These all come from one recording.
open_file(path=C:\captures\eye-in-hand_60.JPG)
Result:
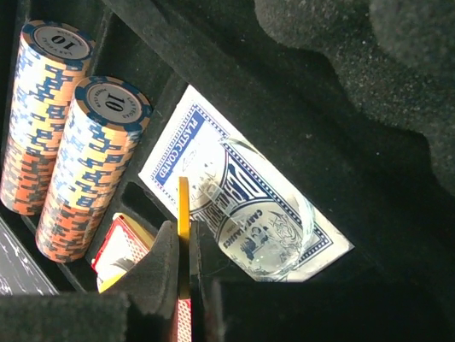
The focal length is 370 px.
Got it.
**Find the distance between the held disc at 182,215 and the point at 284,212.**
42 millimetres.

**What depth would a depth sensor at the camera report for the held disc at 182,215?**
129 millimetres.

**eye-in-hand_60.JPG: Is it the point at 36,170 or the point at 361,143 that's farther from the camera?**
The point at 36,170.

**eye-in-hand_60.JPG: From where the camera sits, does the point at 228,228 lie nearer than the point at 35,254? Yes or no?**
Yes.

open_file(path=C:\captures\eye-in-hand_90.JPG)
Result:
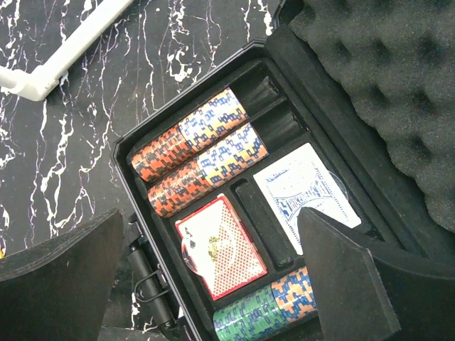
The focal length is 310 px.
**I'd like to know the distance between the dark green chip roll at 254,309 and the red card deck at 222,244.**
69 millimetres.

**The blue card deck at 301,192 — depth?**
303 millimetres.

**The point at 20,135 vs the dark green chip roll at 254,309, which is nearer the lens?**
The dark green chip roll at 254,309.

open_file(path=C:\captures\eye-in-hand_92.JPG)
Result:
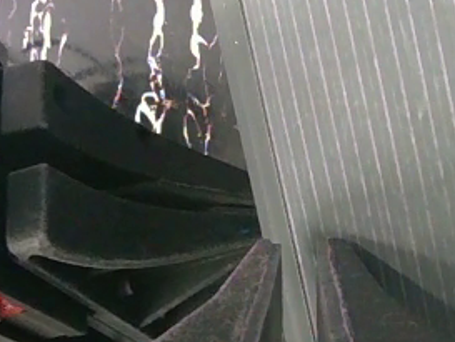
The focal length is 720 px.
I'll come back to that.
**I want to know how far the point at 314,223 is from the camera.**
157 millimetres.

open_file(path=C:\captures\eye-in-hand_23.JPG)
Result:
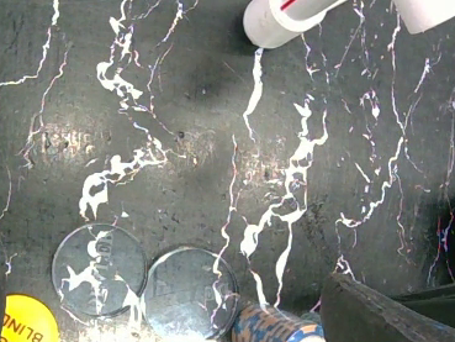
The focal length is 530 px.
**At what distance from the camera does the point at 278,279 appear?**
358 millimetres.

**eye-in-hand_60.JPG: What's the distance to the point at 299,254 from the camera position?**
150 millimetres.

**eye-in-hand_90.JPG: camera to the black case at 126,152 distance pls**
351 millimetres.

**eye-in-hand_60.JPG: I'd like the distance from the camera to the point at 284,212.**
147 millimetres.

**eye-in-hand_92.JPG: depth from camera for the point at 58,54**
478 millimetres.

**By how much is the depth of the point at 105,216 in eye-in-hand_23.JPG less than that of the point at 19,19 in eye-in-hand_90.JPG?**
166 millimetres.

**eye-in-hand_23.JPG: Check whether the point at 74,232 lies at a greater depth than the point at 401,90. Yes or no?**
No.

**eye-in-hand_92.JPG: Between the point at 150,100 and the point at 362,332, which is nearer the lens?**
The point at 362,332.

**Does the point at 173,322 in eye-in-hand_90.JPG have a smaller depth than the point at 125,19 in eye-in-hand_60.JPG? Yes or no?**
No.

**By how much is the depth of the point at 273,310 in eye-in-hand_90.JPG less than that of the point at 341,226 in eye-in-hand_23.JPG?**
98 millimetres.

